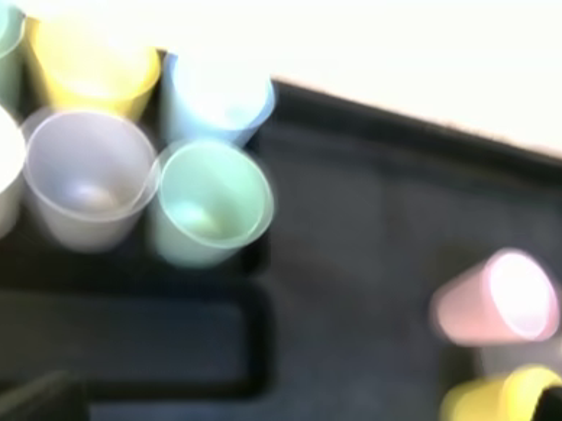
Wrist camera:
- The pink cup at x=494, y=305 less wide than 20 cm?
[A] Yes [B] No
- [A]
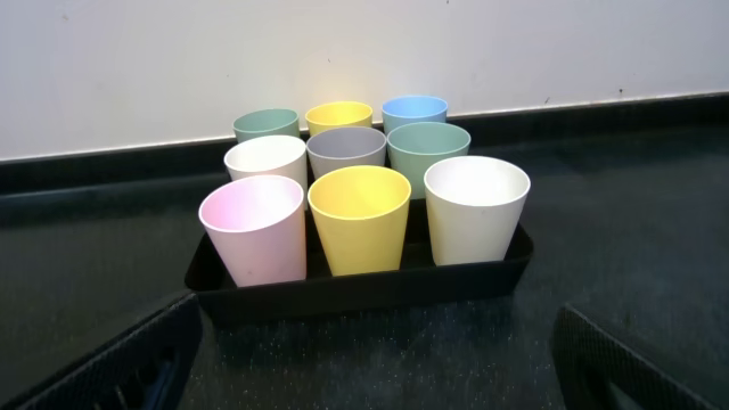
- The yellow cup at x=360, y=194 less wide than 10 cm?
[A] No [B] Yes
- [B]
